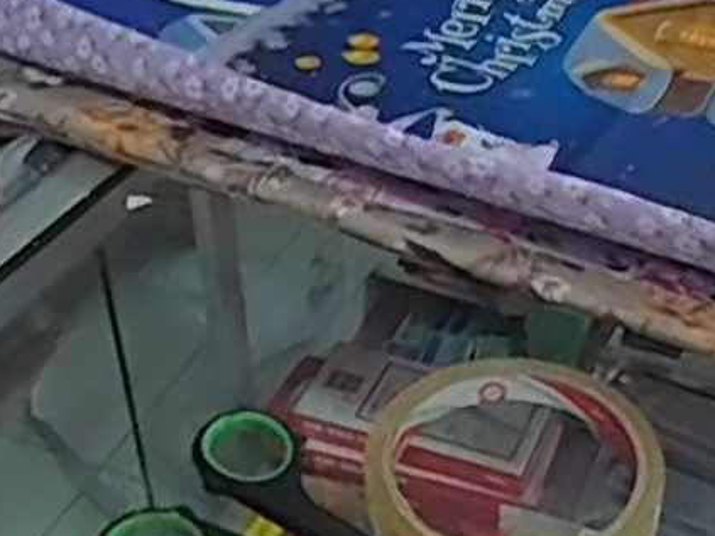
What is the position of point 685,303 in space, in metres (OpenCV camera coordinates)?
(0.117, 0.013, 0.415)

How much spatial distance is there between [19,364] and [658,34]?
140.2 cm

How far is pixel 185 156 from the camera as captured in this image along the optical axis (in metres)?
0.49

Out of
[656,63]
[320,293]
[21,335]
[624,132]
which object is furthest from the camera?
[21,335]

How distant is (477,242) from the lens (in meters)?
0.45

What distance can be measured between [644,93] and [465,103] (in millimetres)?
82

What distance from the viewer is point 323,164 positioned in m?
0.49

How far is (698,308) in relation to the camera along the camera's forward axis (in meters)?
0.41

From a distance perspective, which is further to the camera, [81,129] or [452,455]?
[452,455]

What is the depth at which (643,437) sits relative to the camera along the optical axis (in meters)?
0.37

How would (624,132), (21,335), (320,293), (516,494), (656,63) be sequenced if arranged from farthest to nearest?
(21,335) > (320,293) > (516,494) > (656,63) > (624,132)

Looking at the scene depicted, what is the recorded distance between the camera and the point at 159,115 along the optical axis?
0.53 metres

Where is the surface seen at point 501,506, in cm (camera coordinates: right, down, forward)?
(7.4, 12.2, 61.0)

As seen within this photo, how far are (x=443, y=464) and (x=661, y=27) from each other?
247 mm

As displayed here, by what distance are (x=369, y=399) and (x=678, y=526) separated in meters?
0.17

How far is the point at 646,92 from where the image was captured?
52.4 centimetres

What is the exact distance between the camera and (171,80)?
1.660 feet

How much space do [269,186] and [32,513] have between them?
147.6 centimetres

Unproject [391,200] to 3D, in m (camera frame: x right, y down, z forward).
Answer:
(0.013, -0.027, 0.468)

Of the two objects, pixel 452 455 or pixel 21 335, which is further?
pixel 21 335

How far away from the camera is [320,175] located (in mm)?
488

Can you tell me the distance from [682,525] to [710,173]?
8.24 inches

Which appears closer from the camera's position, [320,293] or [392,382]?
[392,382]
